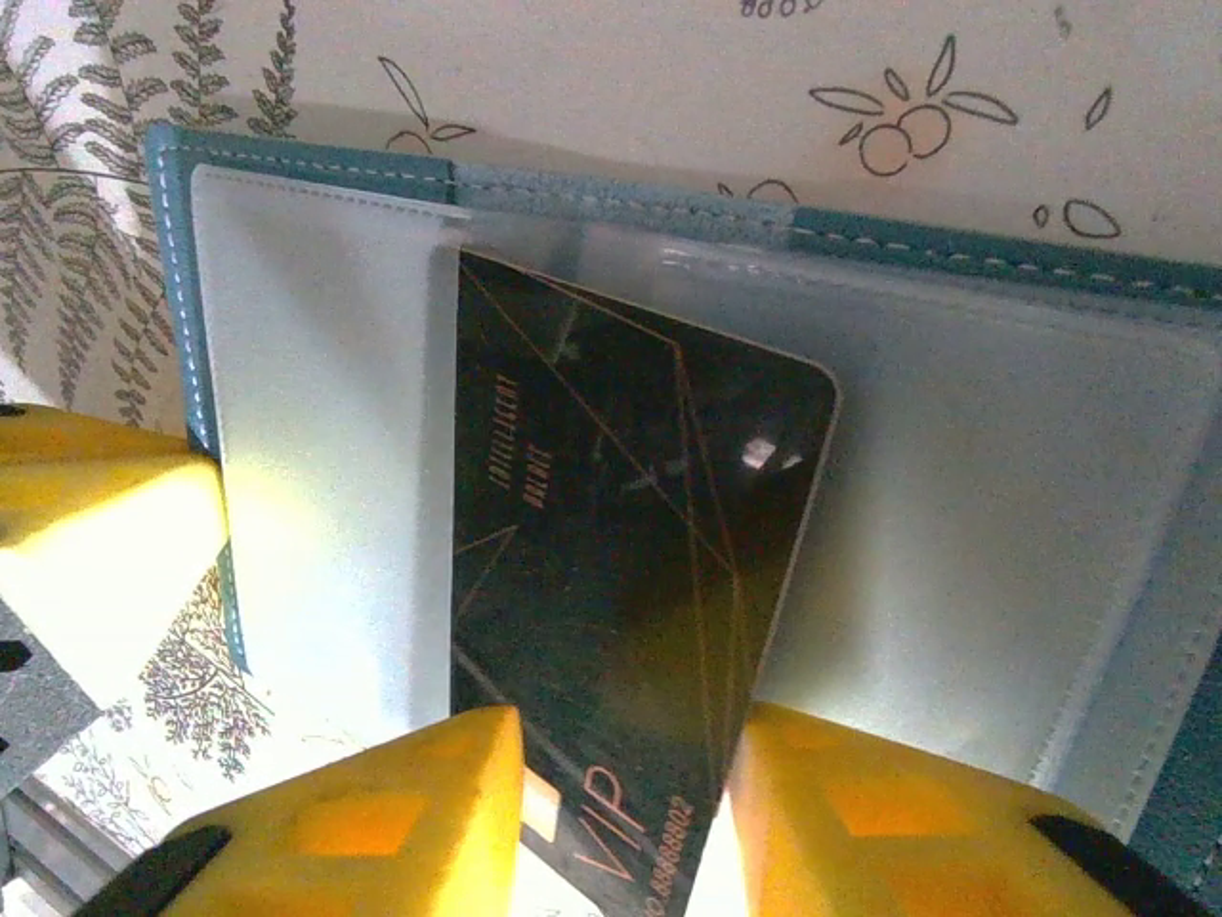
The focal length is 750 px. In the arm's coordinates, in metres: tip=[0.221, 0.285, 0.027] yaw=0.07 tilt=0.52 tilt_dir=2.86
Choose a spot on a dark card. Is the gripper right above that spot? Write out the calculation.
Dark card: pixel (621, 650)
Going straight down, the gripper lands at: (631, 735)
Offset right in the picture ≈ -0.001 m
Offset up in the picture ≈ 0.012 m
Picture right, in the arm's axes = (cos(yaw), sin(yaw)) = (cos(0.07), sin(0.07)) = (0.998, 0.070)
Picture up, in the arm's axes = (-sin(yaw), cos(yaw)) = (-0.070, 0.998)
Move = offset right × picture right + offset up × picture up = -0.001 × (0.998, 0.070) + 0.012 × (-0.070, 0.998) = (-0.002, 0.012) m
Goal = tip + move = (0.221, 0.285) + (-0.002, 0.012) = (0.219, 0.297) m
Length of the move = √((-0.002)² + 0.012²) = 0.012 m
Lined up (within 0.02 m)? 0.012 < 0.02, so yes
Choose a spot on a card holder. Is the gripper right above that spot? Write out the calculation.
Card holder: pixel (993, 260)
Going straight down, the gripper lands at: (631, 735)
Offset right in the picture ≈ 0.035 m
Offset up in the picture ≈ 0.058 m
Picture right, in the arm's axes = (cos(yaw), sin(yaw)) = (cos(0.07), sin(0.07)) = (0.998, 0.070)
Picture up, in the arm's axes = (-sin(yaw), cos(yaw)) = (-0.070, 0.998)
Move = offset right × picture right + offset up × picture up = 0.035 × (0.998, 0.070) + 0.058 × (-0.070, 0.998) = (0.031, 0.060) m
Goal = tip + move = (0.221, 0.285) + (0.031, 0.060) = (0.252, 0.345) m
Length of the move = √(0.031² + 0.060²) = 0.068 m
Lined up (within 0.02 m)? 0.068 ≥ 0.02, so no
